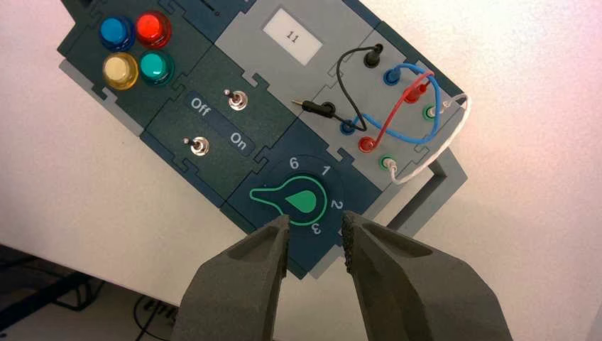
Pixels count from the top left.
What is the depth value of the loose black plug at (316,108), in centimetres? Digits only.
25.8
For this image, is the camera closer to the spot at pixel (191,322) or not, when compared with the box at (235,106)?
Yes.
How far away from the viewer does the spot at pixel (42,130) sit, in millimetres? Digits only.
379
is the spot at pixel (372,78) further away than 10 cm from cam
Yes.
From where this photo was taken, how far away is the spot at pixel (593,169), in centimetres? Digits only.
34.4
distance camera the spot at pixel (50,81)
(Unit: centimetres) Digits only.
37.6
